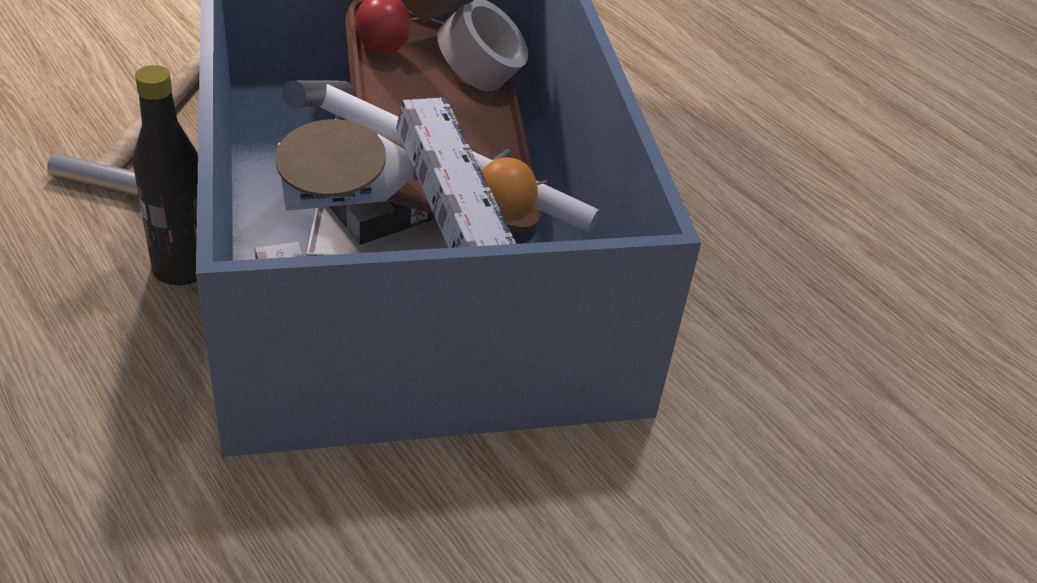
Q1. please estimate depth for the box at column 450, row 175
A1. approximately 1.055 m

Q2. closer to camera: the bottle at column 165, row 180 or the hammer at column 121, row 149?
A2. the bottle

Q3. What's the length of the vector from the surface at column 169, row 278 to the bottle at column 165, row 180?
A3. approximately 0.126 m

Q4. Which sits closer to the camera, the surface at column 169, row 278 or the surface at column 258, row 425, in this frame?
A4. the surface at column 258, row 425

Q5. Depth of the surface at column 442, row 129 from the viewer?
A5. approximately 1.093 m

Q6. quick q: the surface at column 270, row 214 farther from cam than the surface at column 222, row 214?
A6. yes

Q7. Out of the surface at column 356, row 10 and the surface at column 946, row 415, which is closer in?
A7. the surface at column 946, row 415

